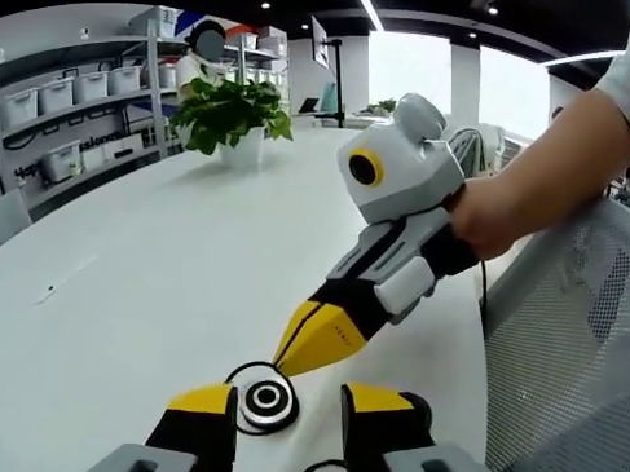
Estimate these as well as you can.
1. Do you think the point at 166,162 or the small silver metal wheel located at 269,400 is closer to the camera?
The small silver metal wheel located at 269,400
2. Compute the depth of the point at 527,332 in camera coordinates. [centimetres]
Roughly 20.6 cm
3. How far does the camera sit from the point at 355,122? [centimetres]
Roughly 300.5 cm
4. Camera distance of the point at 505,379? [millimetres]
Roughly 198 mm
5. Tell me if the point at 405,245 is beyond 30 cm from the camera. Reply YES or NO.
NO
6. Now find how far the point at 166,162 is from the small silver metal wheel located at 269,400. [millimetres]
Roughly 1204 mm
